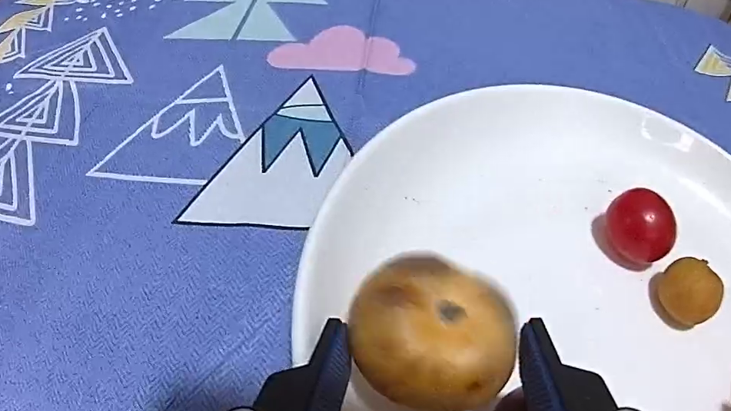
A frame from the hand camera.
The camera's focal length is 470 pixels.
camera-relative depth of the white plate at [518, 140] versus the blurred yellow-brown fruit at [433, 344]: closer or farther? Farther.
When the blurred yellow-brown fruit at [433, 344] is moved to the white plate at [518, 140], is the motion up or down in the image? Up.
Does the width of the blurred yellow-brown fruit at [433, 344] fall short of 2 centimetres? No.
